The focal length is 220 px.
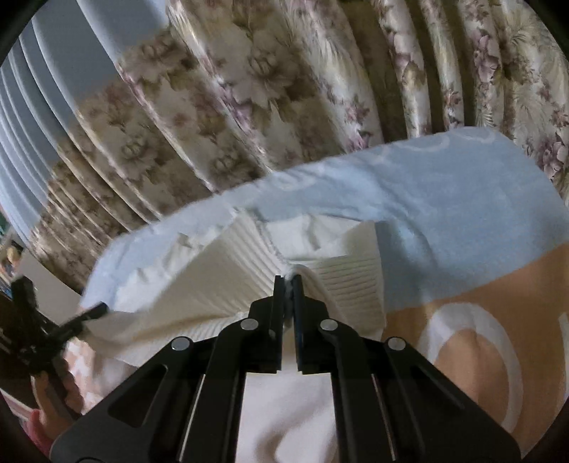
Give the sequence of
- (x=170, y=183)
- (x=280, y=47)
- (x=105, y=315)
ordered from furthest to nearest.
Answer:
(x=170, y=183), (x=280, y=47), (x=105, y=315)

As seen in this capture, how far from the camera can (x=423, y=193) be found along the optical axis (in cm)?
20.6

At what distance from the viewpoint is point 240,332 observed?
0.072 meters

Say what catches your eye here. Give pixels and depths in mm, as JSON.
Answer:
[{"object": "sheet", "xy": [462, 213], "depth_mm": 169}]

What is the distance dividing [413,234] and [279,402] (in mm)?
189

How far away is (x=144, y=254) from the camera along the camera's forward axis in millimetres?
390

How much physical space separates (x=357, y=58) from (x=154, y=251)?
523mm

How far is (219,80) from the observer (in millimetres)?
328

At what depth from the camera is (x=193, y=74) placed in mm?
415

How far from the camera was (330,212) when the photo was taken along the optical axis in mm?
251

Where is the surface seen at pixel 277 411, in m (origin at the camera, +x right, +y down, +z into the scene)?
(-0.006, 0.144, 0.128)

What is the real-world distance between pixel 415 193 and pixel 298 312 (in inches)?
7.86

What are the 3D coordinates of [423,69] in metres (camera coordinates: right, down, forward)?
(0.249, -0.285, 0.258)

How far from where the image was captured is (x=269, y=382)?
14.5 centimetres

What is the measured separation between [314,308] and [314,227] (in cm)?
14.5

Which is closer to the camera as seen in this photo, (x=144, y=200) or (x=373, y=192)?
(x=373, y=192)

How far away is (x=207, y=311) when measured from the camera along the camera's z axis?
0.666ft

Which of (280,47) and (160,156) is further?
(160,156)
